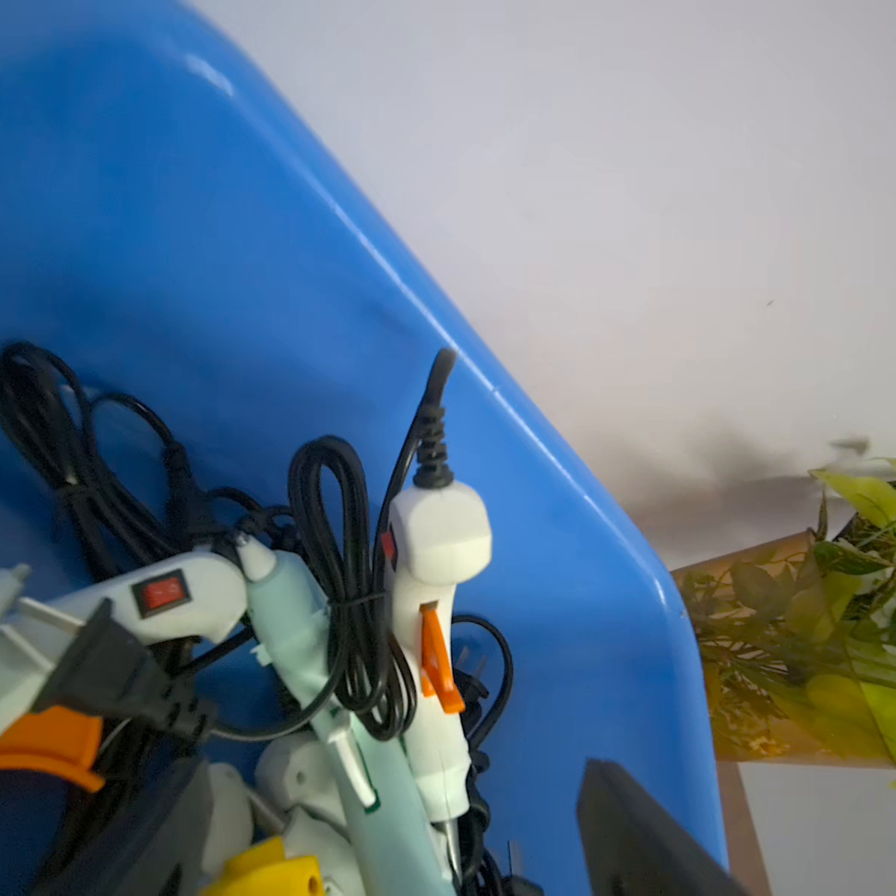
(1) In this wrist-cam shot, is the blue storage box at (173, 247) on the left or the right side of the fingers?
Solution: left
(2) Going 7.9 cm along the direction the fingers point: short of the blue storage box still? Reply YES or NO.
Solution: YES
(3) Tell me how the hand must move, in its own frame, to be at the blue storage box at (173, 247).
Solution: 6.6 cm left, 7.9 cm up, 10.9 cm forward
